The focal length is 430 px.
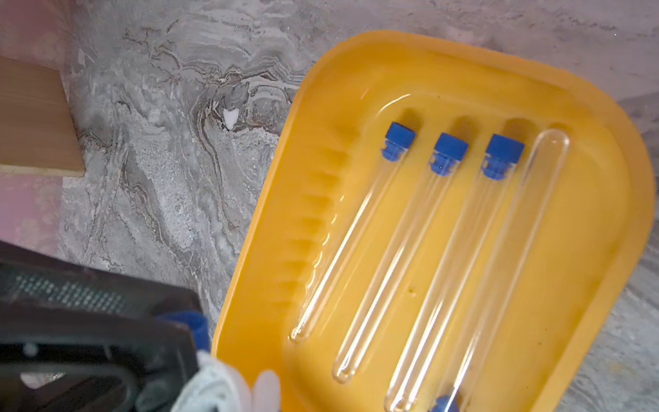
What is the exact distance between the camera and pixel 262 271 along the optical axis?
11.29 inches

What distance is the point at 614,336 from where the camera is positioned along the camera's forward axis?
0.751 feet

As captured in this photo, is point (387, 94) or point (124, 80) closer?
point (387, 94)

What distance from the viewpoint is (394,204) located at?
0.925ft

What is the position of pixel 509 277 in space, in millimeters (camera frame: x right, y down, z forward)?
(88, 33, 247)

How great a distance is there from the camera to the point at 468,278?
0.26m

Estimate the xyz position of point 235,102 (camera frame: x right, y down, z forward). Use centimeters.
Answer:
(-8.5, -8.6, 37.5)

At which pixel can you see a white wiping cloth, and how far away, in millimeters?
[203,400], 88 millimeters

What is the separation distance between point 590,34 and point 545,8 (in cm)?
2.5

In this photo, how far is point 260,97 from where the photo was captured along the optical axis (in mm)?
357

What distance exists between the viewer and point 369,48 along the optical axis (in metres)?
0.23

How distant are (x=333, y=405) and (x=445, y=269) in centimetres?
11.7

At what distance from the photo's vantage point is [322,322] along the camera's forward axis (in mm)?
309

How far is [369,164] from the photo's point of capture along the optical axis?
0.29 meters

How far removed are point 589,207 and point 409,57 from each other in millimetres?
104

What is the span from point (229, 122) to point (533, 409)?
29.0cm

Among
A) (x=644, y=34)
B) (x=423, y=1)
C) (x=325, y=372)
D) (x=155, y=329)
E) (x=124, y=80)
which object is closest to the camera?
(x=155, y=329)

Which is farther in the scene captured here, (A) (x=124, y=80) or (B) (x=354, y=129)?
(A) (x=124, y=80)
